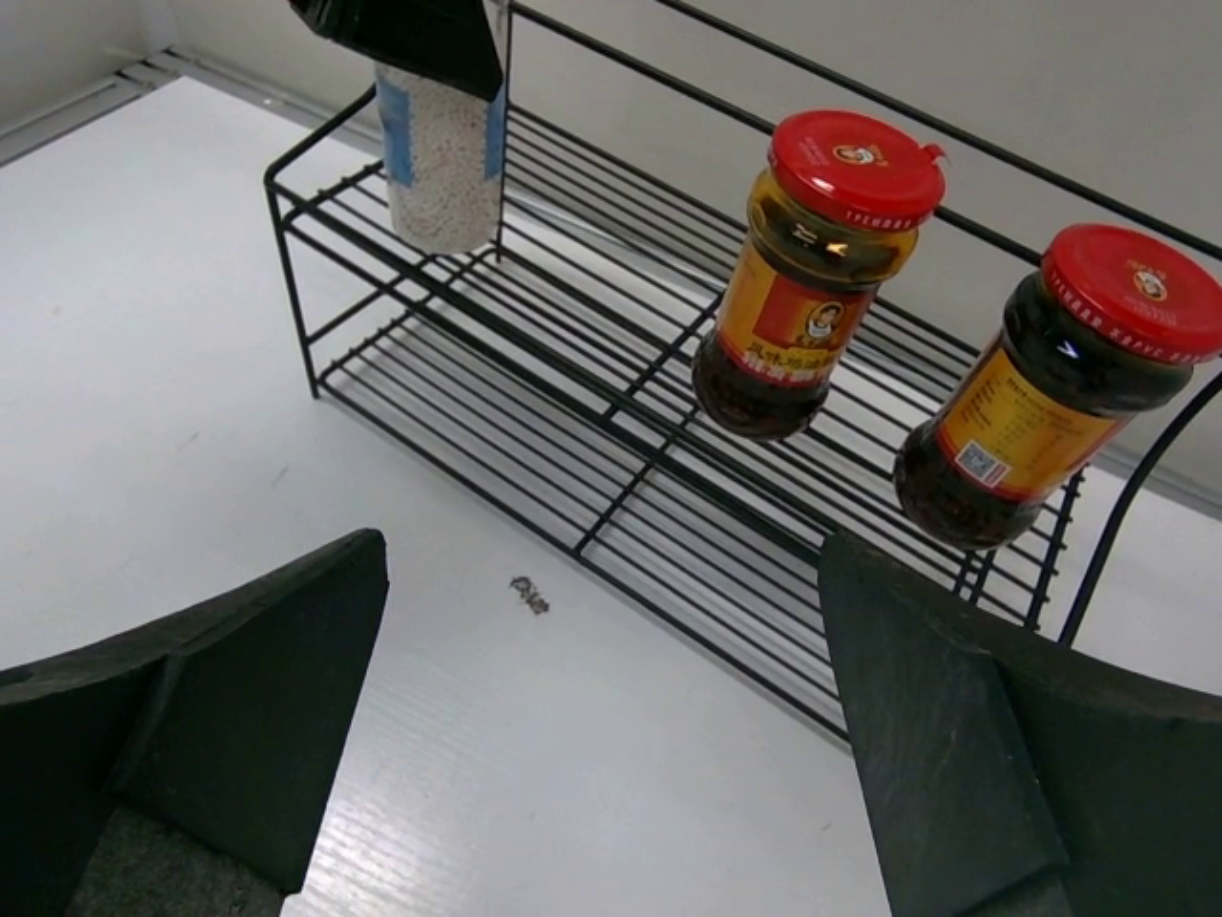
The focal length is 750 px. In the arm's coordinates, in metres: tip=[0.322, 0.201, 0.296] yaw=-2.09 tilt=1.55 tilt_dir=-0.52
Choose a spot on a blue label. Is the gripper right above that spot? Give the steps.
Blue label: pixel (392, 100)
Going straight down, the gripper lands at: (539, 845)
Error right in the image ~ -0.099 m
Error up in the image ~ 0.258 m
Image right, in the arm's axes = (cos(yaw), sin(yaw)) = (cos(-2.09), sin(-2.09)) = (-0.496, -0.868)
Image up, in the arm's axes = (-sin(yaw), cos(yaw)) = (0.868, -0.496)
Move = error right * image right + error up * image up = -0.099 * (-0.496, -0.868) + 0.258 * (0.868, -0.496) = (0.273, -0.042) m
New position = tip + move = (0.322, 0.201) + (0.273, -0.042) = (0.595, 0.159) m
Length of the move = sqrt(0.273**2 + (-0.042)**2) = 0.276 m
Lined up (within 0.02 m)? 0.276 >= 0.02, so no
